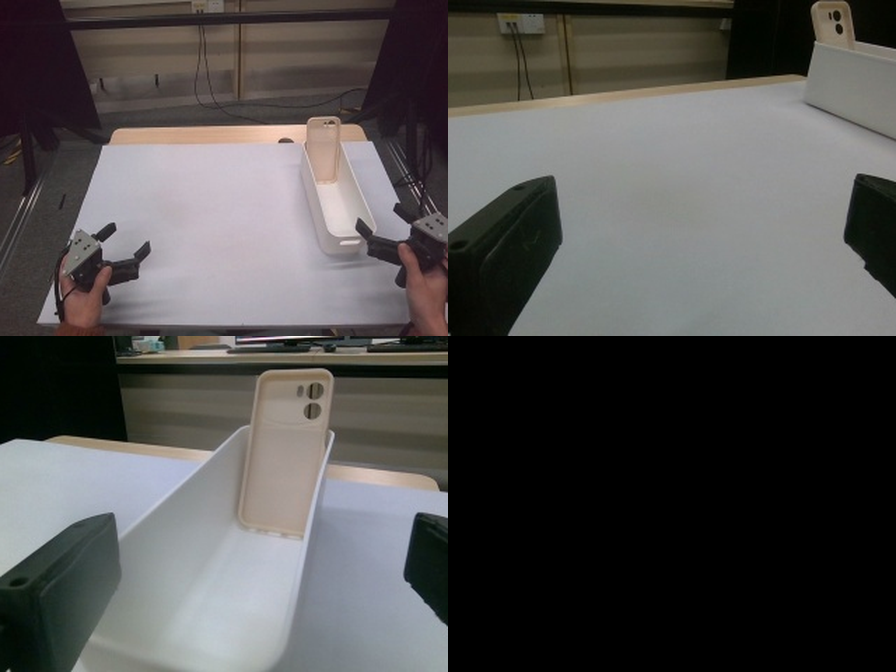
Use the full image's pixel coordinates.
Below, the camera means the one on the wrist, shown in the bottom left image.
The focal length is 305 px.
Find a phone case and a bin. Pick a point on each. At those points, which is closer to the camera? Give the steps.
Phone case: pixel (285, 455), depth ≈ 32.0 cm
Bin: pixel (170, 531), depth ≈ 20.5 cm
Compare the depths: 20.5 < 32.0
Closer to the camera: bin
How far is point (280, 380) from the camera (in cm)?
32.5
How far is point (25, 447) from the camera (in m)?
0.593
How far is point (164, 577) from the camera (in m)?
0.207
